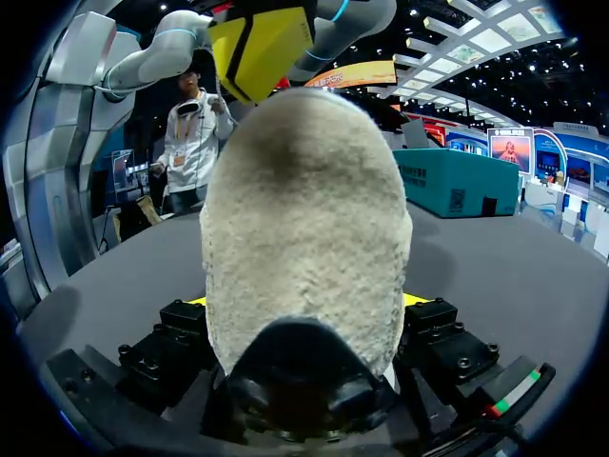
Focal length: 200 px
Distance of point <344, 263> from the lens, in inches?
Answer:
2.1 in
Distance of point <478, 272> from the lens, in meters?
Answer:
0.159 m
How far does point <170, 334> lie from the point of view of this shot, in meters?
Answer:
0.055 m
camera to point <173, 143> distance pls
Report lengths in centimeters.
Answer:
110.5 cm
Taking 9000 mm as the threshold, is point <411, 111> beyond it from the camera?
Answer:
no
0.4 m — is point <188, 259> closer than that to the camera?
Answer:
yes
